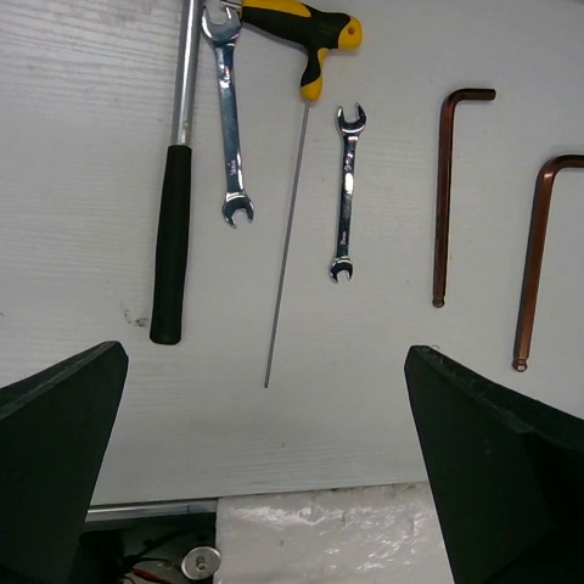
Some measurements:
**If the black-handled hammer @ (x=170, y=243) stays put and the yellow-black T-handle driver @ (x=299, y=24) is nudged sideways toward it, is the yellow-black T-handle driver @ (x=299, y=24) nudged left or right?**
Left

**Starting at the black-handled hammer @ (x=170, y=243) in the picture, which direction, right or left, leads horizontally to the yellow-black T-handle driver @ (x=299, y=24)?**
Right

